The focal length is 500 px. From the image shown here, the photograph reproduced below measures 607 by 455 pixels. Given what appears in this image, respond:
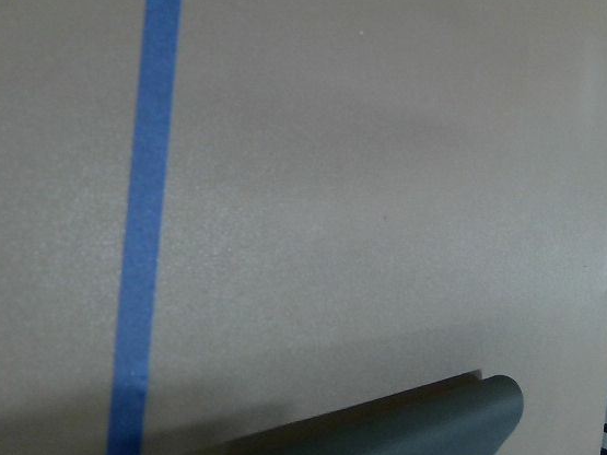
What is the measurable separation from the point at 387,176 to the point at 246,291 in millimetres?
82

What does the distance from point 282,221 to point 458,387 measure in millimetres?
147

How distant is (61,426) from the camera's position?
0.129m

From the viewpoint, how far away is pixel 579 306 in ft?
1.198

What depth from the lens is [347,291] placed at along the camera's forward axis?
0.198 m

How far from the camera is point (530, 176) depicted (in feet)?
0.973

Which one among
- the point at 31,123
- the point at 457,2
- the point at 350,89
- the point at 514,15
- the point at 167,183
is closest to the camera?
the point at 31,123

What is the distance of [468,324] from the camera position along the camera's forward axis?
0.263 meters

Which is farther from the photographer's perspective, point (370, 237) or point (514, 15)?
point (514, 15)

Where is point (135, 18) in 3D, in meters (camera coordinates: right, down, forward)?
(-0.044, -0.055, 0.133)

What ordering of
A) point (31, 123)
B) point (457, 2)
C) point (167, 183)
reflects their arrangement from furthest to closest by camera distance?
point (457, 2)
point (167, 183)
point (31, 123)

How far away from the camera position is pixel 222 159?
0.155 m

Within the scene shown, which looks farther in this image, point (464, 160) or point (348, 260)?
point (464, 160)

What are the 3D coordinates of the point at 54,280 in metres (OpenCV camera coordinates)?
(-0.062, 0.013, 0.125)

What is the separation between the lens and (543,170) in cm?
30.7

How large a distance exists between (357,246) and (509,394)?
0.138 m

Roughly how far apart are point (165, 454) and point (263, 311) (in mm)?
53

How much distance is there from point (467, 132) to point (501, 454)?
196 mm

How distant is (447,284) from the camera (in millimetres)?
248

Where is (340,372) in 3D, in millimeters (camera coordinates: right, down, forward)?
(15, 58, 200)

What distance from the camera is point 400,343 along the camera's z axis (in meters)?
0.225

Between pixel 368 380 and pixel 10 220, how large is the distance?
0.150 meters

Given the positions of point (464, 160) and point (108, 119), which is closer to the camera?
point (108, 119)
